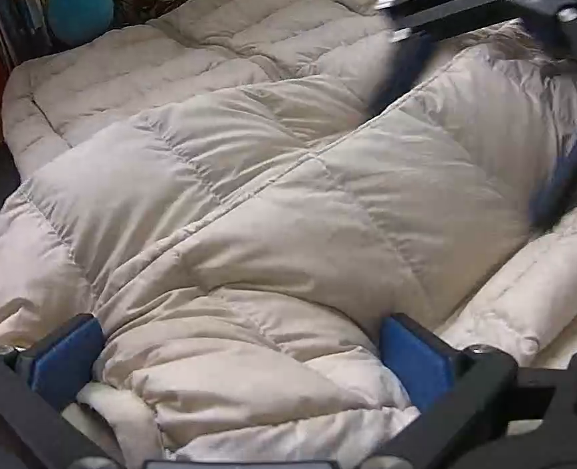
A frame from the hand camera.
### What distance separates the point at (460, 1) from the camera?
about 22.0 centimetres

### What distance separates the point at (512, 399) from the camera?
about 8.8 centimetres

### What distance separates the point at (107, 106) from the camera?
about 32.1 centimetres

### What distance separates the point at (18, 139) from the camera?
about 30.8 centimetres

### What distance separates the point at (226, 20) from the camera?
about 42.4 centimetres

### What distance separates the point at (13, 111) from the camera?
about 35.0 centimetres

